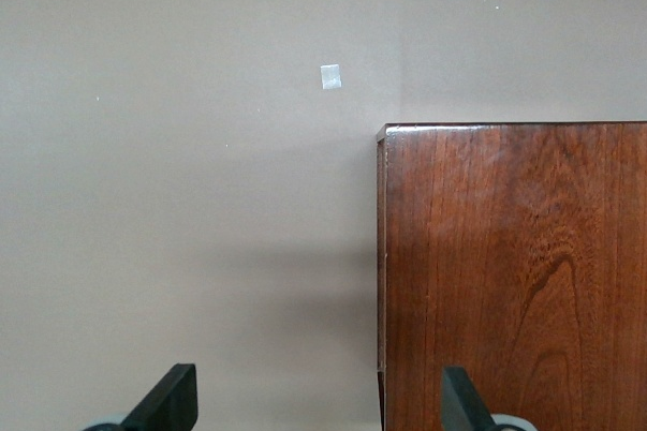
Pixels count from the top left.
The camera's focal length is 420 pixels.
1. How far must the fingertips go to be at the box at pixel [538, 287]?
27.1 cm
